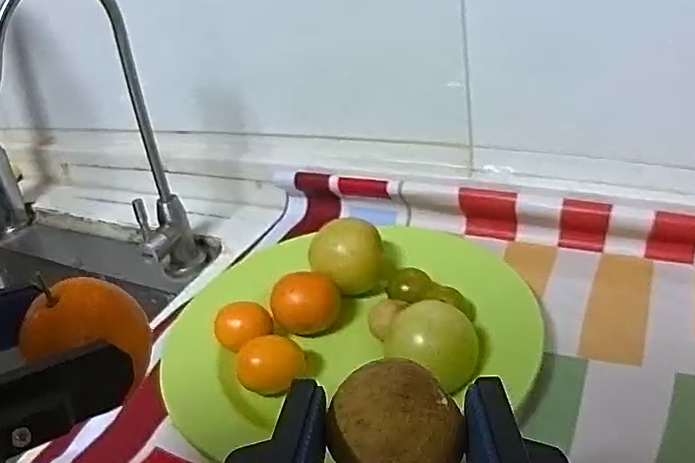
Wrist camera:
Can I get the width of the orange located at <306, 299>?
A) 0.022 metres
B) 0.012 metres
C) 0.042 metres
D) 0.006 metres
C) 0.042 metres
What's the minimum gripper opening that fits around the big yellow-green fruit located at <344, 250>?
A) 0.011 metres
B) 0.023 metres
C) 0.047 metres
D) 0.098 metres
C) 0.047 metres
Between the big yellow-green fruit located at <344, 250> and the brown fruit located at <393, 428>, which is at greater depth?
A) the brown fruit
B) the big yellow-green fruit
B) the big yellow-green fruit
